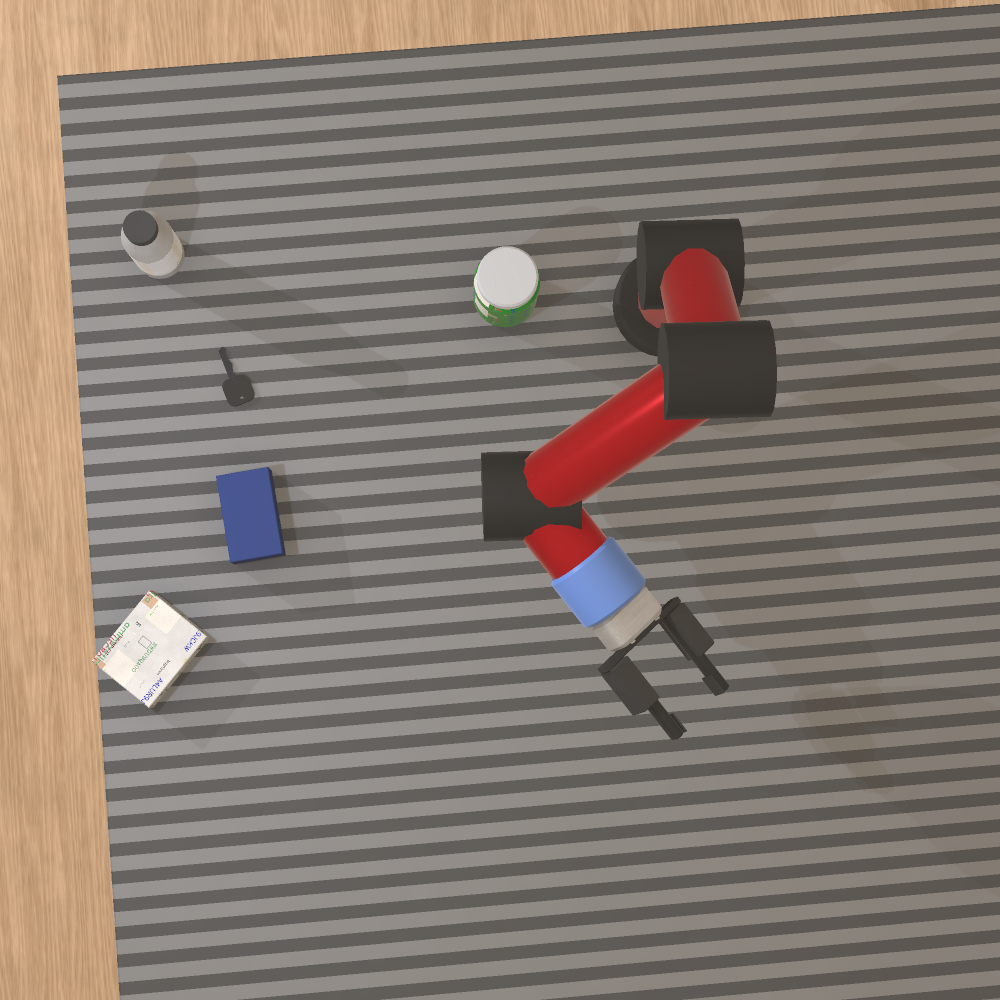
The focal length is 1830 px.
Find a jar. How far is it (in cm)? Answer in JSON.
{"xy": [506, 286], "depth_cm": 167.5}
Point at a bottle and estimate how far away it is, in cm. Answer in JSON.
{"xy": [152, 244], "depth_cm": 166.8}
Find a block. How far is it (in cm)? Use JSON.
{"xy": [250, 515], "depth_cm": 171.2}
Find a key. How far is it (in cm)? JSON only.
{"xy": [235, 384], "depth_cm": 175.6}
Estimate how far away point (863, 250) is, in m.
1.785
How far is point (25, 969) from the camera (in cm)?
237.2
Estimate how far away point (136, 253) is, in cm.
167.7
